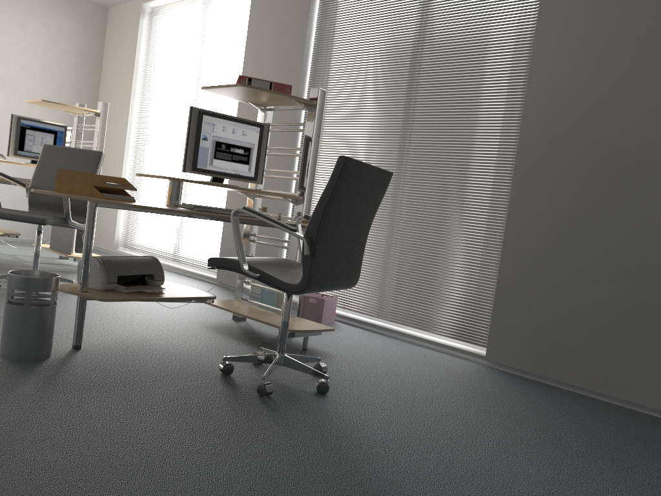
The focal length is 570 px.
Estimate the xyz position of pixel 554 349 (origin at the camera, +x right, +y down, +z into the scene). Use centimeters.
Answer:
(131, 59, 334)

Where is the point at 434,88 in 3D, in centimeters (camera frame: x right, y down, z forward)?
(73, -112, 405)

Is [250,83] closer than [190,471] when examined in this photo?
No

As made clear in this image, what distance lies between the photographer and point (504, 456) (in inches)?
83.7

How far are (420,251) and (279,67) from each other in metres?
2.17

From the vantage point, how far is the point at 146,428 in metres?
1.95

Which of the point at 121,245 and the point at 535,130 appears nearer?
the point at 535,130

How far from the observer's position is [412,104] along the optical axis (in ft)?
13.6

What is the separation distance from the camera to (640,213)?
10.1ft

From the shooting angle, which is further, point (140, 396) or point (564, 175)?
point (564, 175)

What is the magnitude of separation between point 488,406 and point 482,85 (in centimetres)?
214

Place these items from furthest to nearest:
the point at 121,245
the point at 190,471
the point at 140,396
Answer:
the point at 121,245, the point at 140,396, the point at 190,471

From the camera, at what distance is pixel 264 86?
3.41m

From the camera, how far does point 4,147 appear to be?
21.3ft

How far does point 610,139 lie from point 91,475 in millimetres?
3007

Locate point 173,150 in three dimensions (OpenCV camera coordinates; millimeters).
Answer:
(-1707, -1055, 6215)

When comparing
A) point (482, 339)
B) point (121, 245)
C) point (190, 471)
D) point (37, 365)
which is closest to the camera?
point (190, 471)

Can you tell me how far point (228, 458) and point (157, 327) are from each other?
1780 millimetres

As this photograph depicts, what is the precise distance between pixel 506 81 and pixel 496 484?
266cm

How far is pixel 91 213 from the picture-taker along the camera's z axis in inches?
107

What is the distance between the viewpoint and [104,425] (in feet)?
6.30

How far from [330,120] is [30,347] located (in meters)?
2.97

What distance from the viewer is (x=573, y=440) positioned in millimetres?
2417
